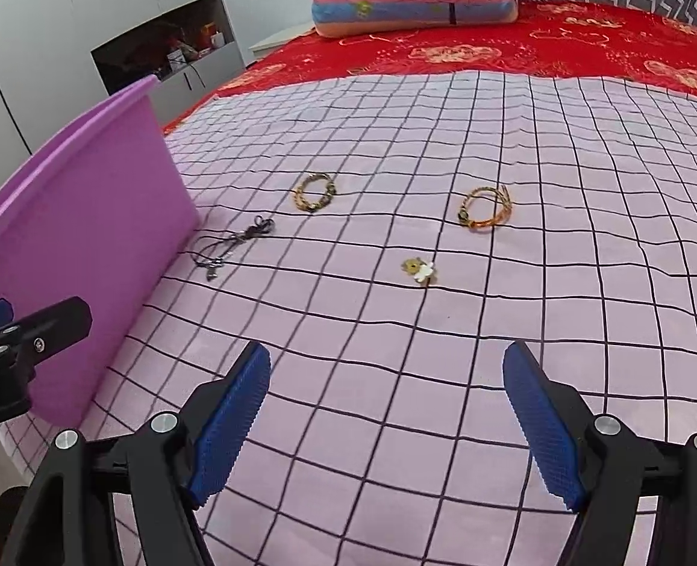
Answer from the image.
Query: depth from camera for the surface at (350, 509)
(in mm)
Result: 190 mm
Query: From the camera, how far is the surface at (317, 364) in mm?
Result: 267 mm
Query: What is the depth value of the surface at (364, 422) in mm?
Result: 226 mm
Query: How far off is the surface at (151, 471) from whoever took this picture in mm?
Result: 62 mm
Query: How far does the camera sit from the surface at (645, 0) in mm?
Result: 812 mm
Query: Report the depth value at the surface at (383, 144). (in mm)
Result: 453 mm
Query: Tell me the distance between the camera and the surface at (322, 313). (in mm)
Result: 298 mm
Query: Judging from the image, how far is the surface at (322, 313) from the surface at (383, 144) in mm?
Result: 263 mm
